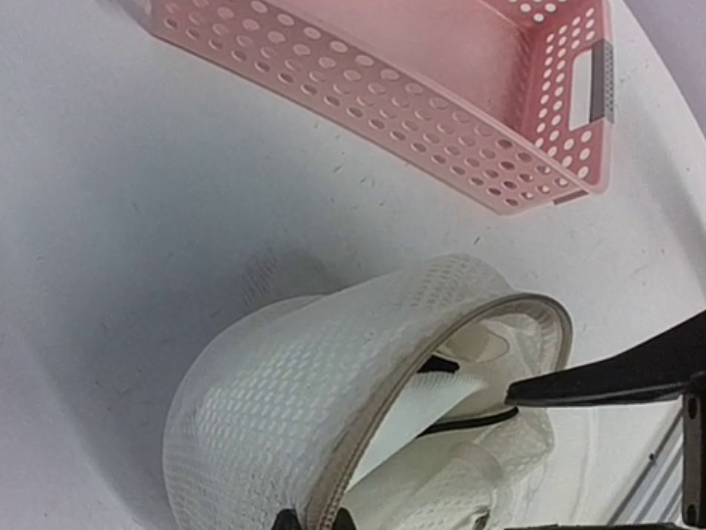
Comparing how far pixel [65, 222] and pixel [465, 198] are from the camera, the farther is pixel [465, 198].
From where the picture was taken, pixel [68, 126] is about 24.5cm away.
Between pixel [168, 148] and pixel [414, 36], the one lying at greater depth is pixel [414, 36].
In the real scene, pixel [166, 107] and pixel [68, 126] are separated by 5.7cm, point to point.
